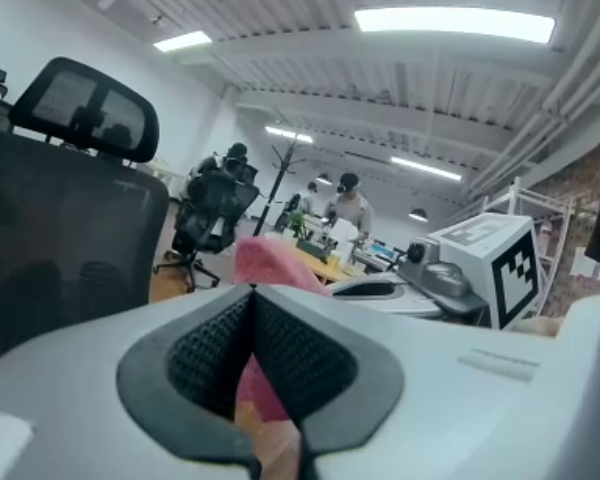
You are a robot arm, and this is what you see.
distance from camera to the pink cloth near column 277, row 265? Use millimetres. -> 181
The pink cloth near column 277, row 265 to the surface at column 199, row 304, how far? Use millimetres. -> 92
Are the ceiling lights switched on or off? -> Switched on
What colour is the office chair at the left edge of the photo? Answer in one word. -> Black
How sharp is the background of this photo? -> The background is rather soft and lacks fine detail.
